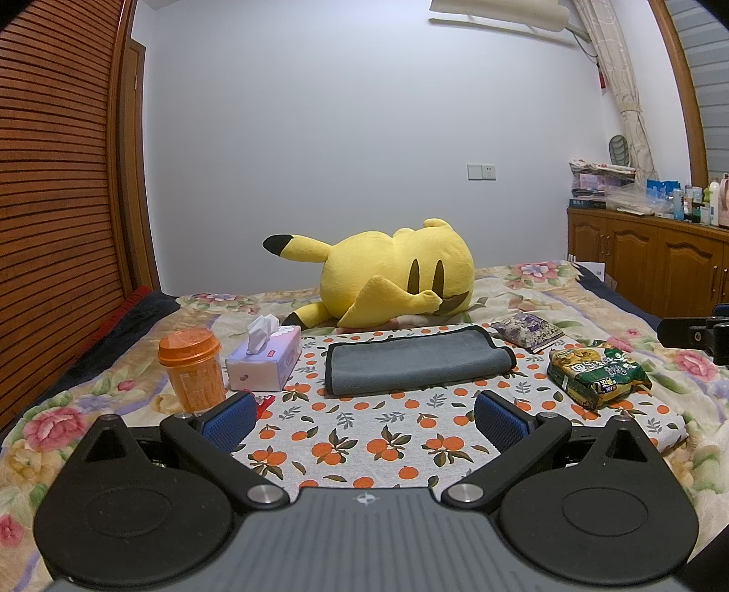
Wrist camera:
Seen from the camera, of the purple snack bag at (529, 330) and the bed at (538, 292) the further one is the bed.
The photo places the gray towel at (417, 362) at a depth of 21.6 inches.
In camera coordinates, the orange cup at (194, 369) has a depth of 14.0 inches.
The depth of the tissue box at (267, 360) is 19.6 inches.
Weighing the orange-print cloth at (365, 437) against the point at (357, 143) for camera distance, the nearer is the orange-print cloth at (365, 437).
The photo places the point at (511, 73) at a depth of 60.7 inches.
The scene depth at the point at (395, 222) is 71.3 inches.
